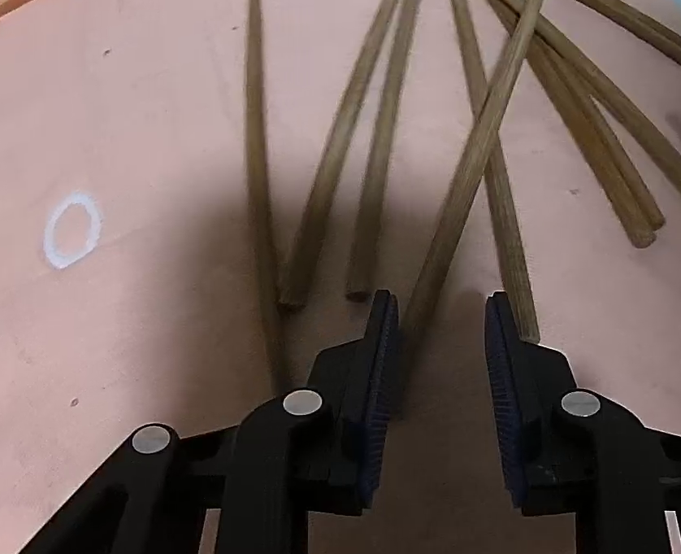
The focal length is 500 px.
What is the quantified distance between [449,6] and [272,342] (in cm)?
17.5

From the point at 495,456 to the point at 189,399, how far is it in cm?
8.2

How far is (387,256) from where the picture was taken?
0.15 meters

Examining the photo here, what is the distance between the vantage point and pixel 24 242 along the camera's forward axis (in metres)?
0.16

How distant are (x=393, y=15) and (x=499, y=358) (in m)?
0.17

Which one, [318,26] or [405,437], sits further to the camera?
[318,26]

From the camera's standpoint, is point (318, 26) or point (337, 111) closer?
point (337, 111)

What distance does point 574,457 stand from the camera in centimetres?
6.8

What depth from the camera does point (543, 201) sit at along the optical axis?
0.15 metres

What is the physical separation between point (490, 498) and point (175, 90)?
0.597 ft

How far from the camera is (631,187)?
0.15 meters

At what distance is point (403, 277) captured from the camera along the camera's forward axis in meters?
0.14

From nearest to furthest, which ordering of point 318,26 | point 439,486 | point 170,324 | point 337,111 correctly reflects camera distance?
point 439,486 → point 170,324 → point 337,111 → point 318,26

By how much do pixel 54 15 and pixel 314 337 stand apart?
24.6cm

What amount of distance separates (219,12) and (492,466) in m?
0.22

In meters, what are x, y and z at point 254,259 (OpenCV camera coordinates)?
(-0.026, -0.005, 0.151)

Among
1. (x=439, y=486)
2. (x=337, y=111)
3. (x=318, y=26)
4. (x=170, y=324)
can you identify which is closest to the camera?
(x=439, y=486)

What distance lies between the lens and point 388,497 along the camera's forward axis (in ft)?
0.39

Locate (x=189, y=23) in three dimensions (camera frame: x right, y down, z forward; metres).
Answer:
(-0.077, -0.115, 0.210)

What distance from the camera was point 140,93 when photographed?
0.19 meters

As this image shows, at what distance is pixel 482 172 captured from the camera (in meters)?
0.16

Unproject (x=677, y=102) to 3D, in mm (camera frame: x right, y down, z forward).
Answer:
(145, -72, 171)
